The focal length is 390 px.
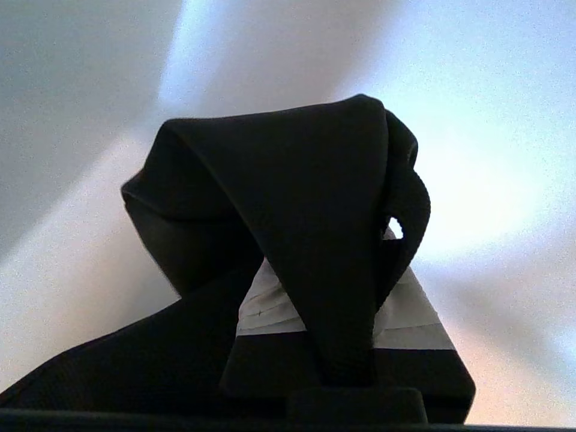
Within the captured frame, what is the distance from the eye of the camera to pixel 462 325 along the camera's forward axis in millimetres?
488

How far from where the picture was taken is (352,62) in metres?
0.404

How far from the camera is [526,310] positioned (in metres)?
0.530

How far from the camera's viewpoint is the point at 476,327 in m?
0.491

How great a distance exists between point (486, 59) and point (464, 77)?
2.4 centimetres

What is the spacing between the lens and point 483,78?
1.235 feet

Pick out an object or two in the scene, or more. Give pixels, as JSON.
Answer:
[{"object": "black bag", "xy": [297, 239]}]

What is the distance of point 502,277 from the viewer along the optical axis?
518 millimetres

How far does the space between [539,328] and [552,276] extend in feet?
0.273

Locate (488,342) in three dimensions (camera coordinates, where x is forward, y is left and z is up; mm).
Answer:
(488, -257, -162)

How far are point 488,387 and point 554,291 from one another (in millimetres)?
176

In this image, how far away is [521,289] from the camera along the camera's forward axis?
20.50 inches

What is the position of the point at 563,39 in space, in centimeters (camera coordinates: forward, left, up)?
(34.6, -24.9, 16.0)

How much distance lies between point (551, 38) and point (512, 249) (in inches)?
10.28

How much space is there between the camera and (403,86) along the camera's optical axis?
40.3cm
